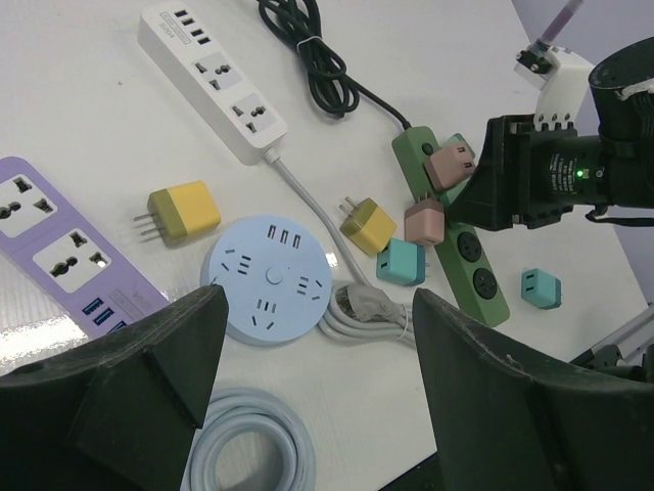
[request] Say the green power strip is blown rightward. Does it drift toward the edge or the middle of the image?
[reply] the edge
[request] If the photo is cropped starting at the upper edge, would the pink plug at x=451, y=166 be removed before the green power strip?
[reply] yes
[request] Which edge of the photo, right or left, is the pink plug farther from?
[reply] left
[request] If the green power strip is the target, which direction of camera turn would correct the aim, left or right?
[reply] right
